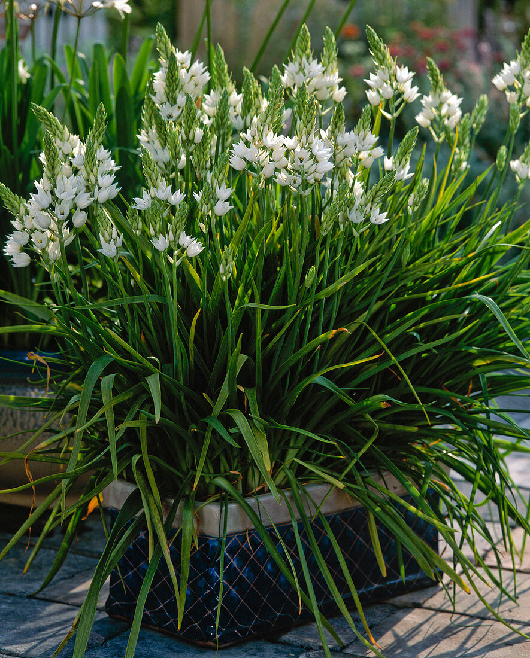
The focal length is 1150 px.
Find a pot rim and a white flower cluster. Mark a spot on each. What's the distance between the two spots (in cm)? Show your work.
Pot rim: at (257, 503), depth ≈ 133.3 cm
White flower cluster: at (314, 70), depth ≈ 136.7 cm
Gap in the image plane ≈ 51.7 cm
Depth gap = 136.7 − 133.3 = 3.4 cm
Total distance = √(gap in the image plane² + depth gap²) = √(51.7² + 3.4²) = 51.8 cm
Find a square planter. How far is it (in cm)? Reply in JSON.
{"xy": [259, 571], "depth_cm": 137.2}
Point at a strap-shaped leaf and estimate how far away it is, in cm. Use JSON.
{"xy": [85, 405], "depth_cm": 126.4}
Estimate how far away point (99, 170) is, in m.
1.268
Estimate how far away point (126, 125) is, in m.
1.771
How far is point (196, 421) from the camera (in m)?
1.368
